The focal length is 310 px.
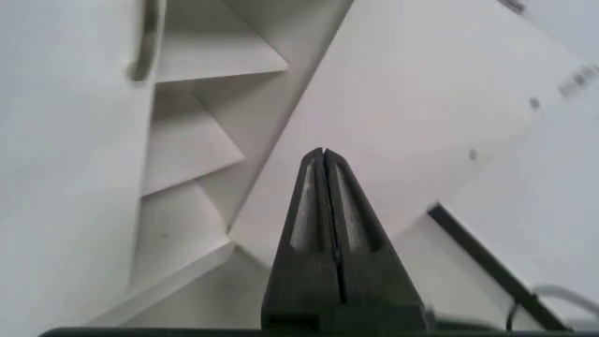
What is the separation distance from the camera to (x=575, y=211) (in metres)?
0.786
